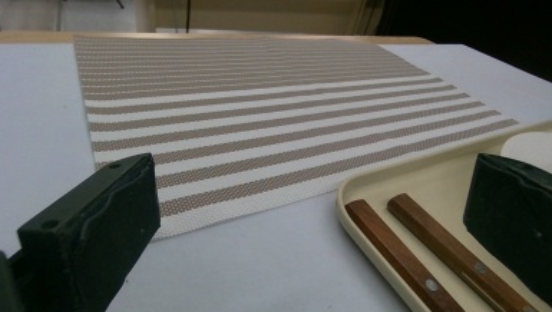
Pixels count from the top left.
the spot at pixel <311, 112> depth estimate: 30.2 cm
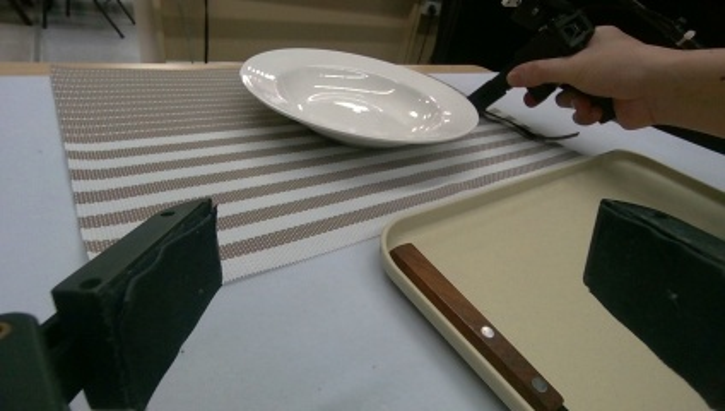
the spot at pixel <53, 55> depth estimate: 205.0 cm
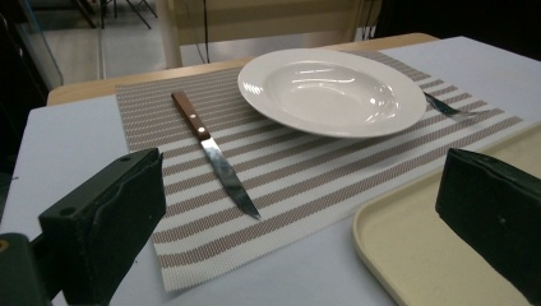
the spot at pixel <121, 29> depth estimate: 264.0 cm
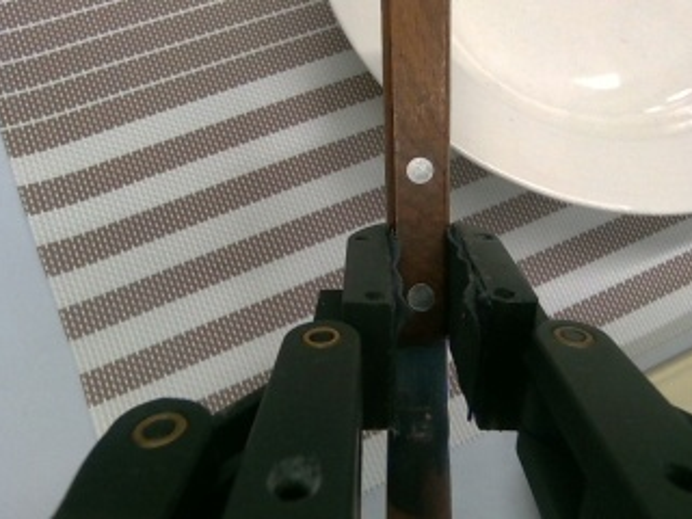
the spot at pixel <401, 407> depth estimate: 9.6 cm
